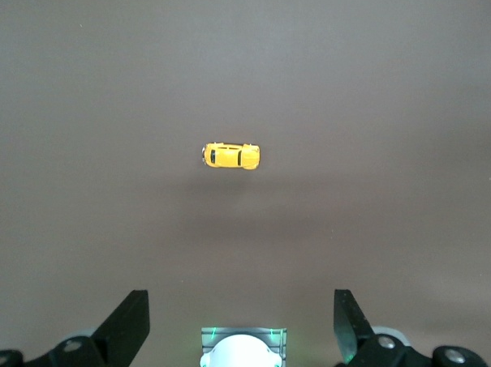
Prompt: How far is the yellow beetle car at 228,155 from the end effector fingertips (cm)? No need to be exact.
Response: Approximately 43 cm

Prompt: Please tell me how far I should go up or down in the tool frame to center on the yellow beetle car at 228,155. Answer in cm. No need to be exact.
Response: 6 cm up

